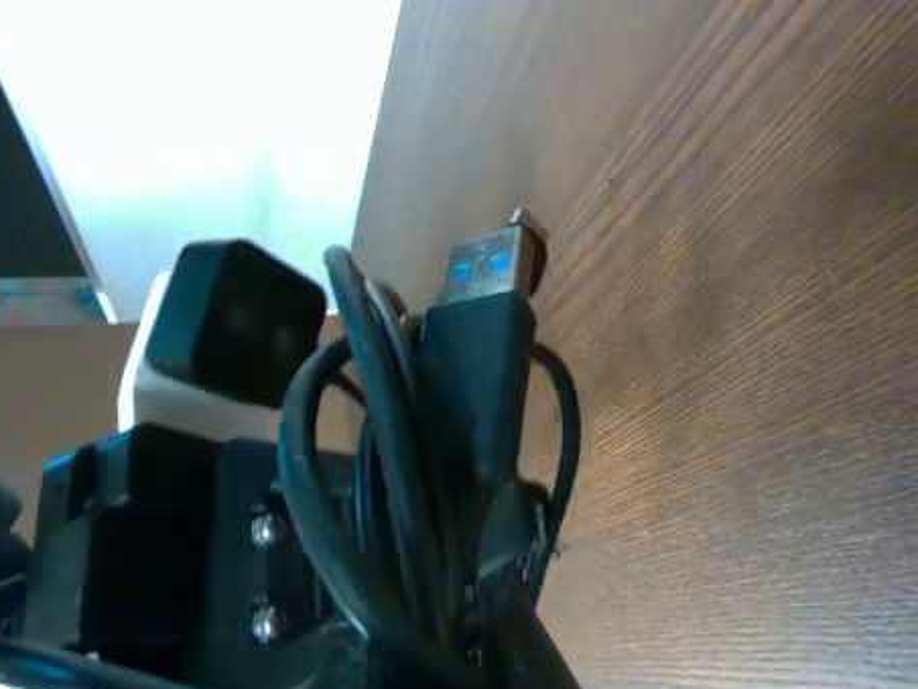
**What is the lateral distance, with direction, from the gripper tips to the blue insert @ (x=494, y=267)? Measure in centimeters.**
Right: 0.6 cm.

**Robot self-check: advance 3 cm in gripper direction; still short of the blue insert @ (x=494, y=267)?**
Yep.

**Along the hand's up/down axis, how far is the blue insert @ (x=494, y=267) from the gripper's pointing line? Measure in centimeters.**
Up: 3.8 cm.

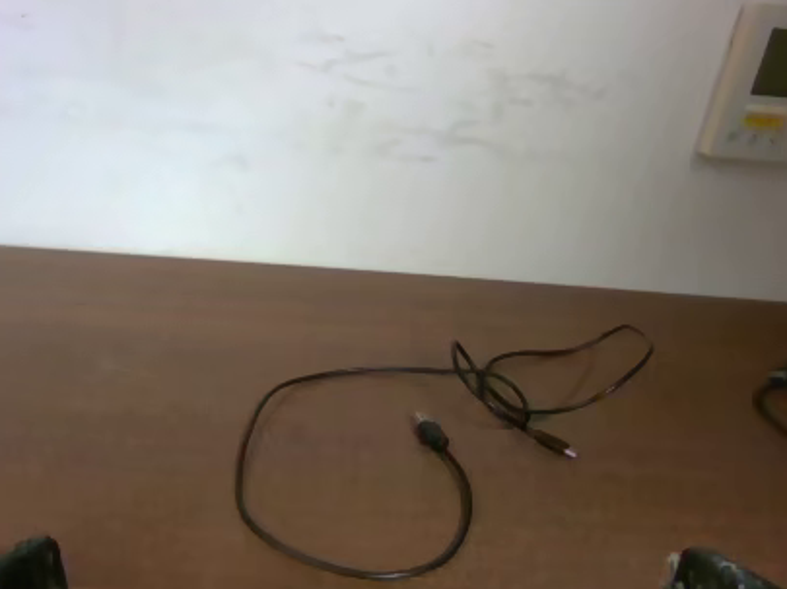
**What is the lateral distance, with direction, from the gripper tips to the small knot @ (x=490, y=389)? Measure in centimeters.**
Right: 8.2 cm.

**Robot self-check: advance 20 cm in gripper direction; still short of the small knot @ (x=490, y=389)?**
Yep.

